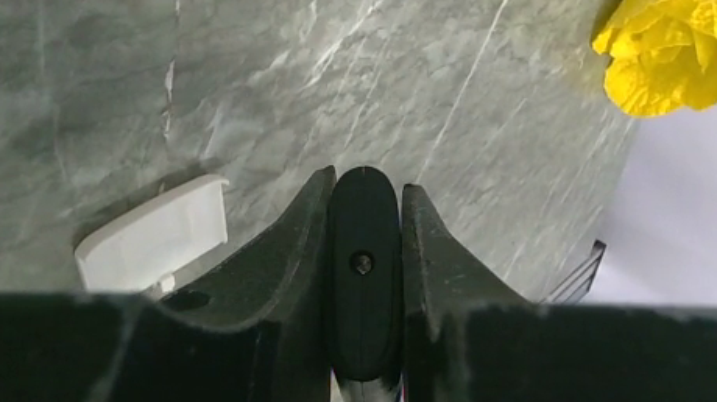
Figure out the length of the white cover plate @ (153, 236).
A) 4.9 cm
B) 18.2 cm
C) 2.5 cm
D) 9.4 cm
A) 4.9 cm
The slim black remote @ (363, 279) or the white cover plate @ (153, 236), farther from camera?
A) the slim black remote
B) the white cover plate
B) the white cover plate
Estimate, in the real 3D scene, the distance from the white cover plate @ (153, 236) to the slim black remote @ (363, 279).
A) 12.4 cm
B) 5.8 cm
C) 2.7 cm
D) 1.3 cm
A) 12.4 cm
